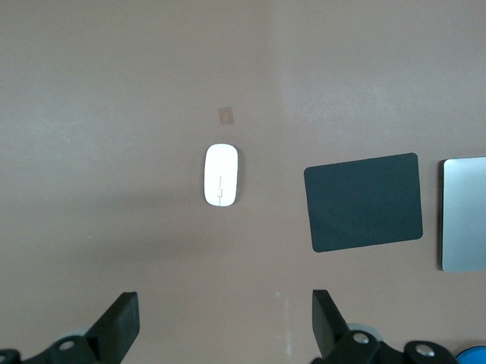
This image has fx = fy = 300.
> What's the left-right separation from the fingertips to the mouse? I need it in cm.
left 3.2 cm
> Question for the scene: gripper goes 60 cm ahead in its facing direction — is the mouse still beyond it? (yes/no)
no
> How much higher or lower than the tool line is the mouse, as seen by the wrist camera? I need it in cm.
up 8.3 cm
